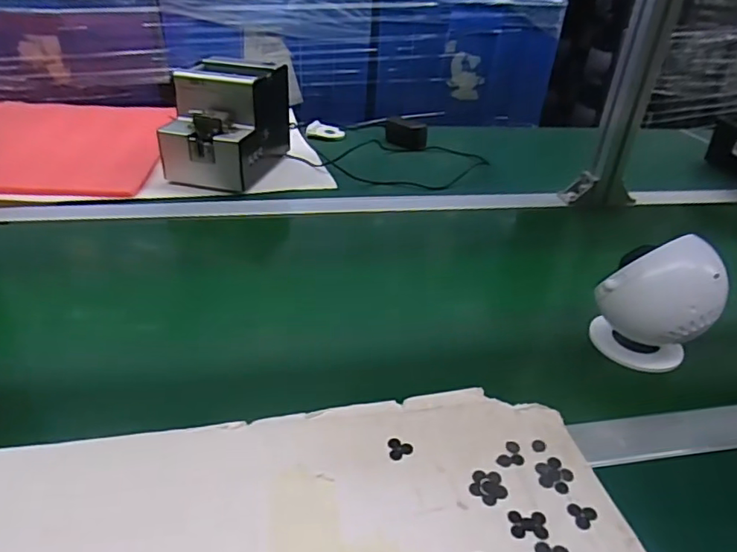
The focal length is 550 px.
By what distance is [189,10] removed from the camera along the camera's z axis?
1.021 meters

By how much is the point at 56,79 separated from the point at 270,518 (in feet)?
3.273

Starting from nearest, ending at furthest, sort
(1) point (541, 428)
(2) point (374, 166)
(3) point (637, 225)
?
1. (1) point (541, 428)
2. (2) point (374, 166)
3. (3) point (637, 225)

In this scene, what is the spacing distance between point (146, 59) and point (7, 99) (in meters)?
0.265

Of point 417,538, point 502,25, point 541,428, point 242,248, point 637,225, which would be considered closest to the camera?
point 417,538

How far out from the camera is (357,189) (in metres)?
0.834

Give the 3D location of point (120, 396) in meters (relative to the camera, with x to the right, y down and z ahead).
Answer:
(-0.587, 0.285, 1.293)

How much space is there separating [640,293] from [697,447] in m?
0.172

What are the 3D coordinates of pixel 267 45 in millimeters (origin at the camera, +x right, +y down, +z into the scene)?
(-199, -456, 1075)

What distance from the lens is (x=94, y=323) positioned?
1.245 m

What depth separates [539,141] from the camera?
1.106m

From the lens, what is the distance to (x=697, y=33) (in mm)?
1306

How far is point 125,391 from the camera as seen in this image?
129.5cm

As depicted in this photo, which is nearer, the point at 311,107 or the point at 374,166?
the point at 374,166

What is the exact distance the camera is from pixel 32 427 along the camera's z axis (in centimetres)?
124.3

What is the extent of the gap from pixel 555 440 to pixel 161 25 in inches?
39.23

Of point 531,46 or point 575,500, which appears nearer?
point 575,500

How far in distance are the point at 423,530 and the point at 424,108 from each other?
101.0 centimetres

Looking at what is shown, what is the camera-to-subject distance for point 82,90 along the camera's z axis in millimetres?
1045

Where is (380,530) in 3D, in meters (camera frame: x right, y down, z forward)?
(0.008, 0.165, 0.353)

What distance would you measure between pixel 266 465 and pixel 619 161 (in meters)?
0.685

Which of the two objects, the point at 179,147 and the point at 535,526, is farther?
the point at 179,147

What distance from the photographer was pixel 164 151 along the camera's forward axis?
2.527 ft
